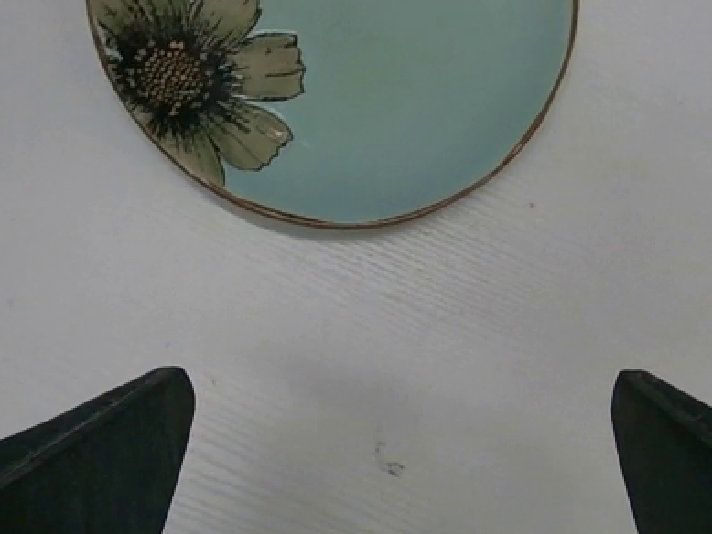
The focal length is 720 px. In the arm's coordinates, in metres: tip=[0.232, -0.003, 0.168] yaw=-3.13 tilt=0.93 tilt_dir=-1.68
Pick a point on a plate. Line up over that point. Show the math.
Plate: at (332, 30)
Where the gripper would land: (353, 356)
Error right in the image ≈ -0.011 m
Error up in the image ≈ 0.136 m
Image right, in the arm's axes = (cos(yaw), sin(yaw)) = (cos(-3.13), sin(-3.13)) = (-1.000, -0.012)
Image up, in the arm's axes = (-sin(yaw), cos(yaw)) = (0.012, -1.000)
Move = error right * image right + error up * image up = -0.011 * (-1.000, -0.012) + 0.136 * (0.012, -1.000) = (0.013, -0.136) m
New position = tip + move = (0.232, -0.003) + (0.013, -0.136) = (0.245, -0.139) m
Distance to move = sqrt(0.013^2 + (-0.136)^2) = 0.137 m
Lined up before the move (within 0.02 m)? 0.137 >= 0.02, so no
